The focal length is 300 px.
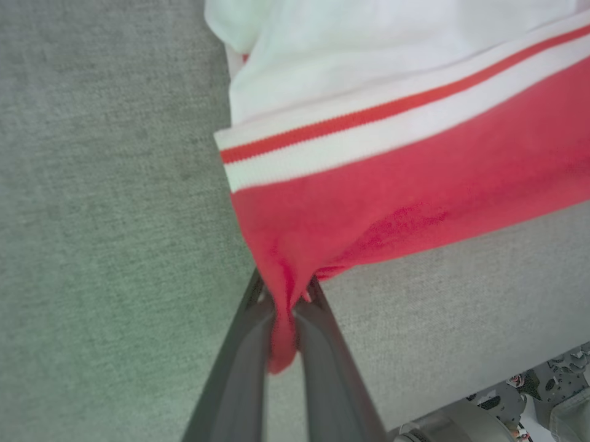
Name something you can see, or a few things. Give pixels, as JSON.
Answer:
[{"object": "white sleeve", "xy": [362, 56]}]

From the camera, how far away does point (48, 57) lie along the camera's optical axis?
3.82 inches

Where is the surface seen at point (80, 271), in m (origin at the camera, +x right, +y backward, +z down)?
(-0.081, -0.112, 0.019)

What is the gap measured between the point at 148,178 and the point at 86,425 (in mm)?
111

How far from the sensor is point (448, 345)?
16.9 centimetres

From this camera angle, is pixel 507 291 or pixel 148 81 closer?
pixel 148 81

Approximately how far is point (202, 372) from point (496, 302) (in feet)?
0.516

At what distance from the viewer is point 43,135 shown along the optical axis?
0.331ft

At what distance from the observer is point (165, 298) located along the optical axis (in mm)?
122

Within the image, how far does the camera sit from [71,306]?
11.5 cm

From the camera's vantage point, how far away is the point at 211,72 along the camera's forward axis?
109 mm

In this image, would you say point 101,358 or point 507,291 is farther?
point 507,291

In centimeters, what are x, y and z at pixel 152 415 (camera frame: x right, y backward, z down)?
(-6.2, -13.1, 8.5)

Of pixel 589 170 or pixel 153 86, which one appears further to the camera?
pixel 589 170

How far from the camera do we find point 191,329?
127 millimetres

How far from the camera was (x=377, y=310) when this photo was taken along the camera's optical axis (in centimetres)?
15.6

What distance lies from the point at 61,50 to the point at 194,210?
0.231 feet

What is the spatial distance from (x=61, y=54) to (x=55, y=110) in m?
0.019
